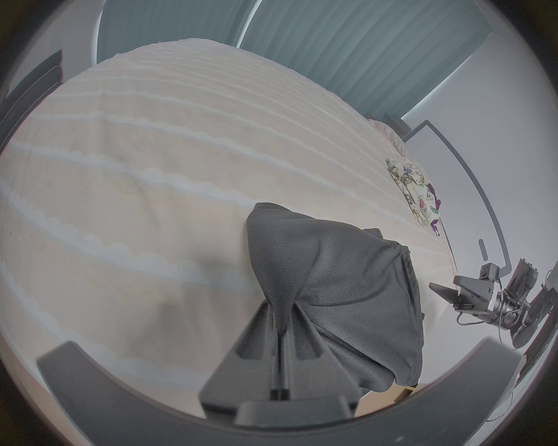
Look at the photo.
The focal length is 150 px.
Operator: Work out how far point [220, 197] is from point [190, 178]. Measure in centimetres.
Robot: 3.5 cm.
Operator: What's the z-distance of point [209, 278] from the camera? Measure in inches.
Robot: 4.1 in.
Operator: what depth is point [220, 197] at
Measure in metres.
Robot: 0.137 m.
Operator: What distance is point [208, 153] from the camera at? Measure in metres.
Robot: 0.151 m.
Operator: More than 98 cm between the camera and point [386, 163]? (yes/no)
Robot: No.
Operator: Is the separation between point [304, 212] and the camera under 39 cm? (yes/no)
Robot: Yes.
